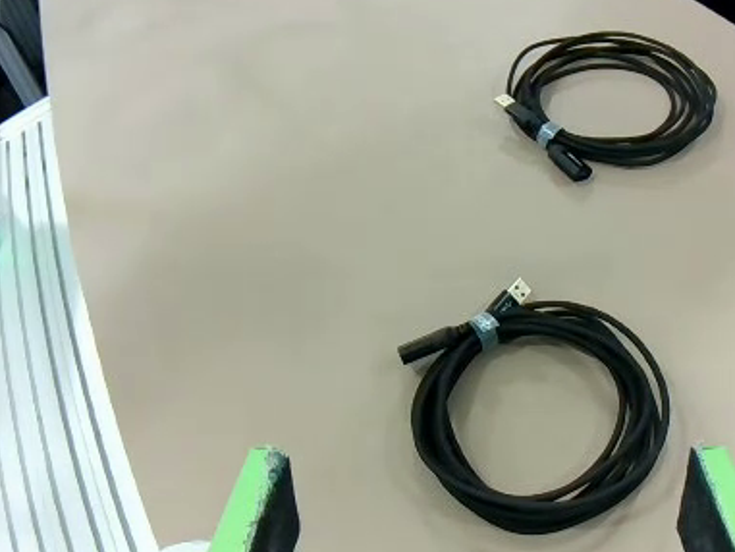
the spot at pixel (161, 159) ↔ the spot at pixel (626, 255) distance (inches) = 15.4
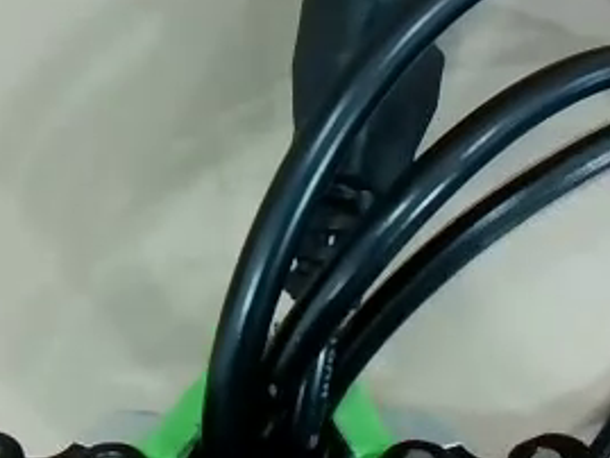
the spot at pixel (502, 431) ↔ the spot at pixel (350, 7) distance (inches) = 5.0
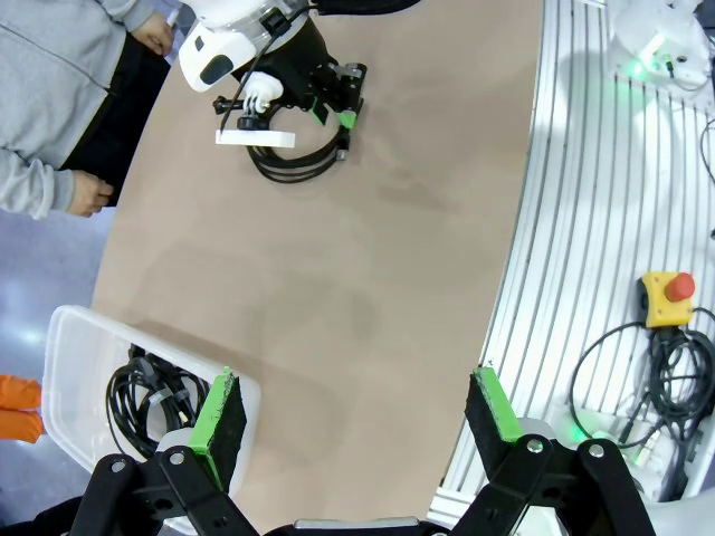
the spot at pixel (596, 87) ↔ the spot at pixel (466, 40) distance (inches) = 11.3
